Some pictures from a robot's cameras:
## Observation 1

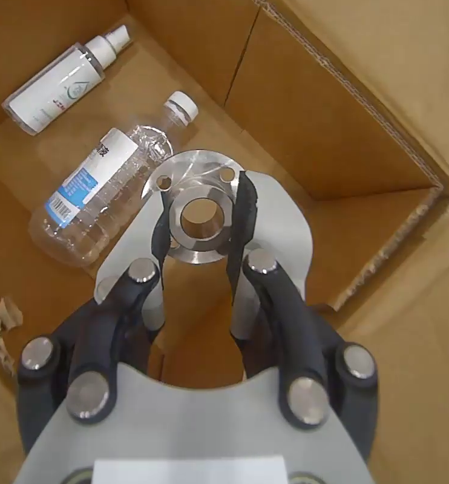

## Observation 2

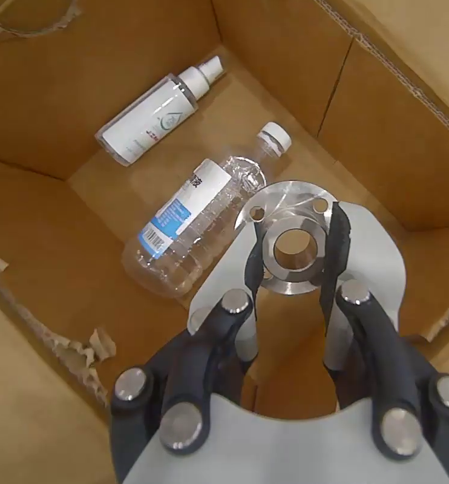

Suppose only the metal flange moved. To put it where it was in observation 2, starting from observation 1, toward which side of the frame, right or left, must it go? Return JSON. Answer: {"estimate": "right"}
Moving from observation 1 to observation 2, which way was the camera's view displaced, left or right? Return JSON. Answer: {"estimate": "left"}
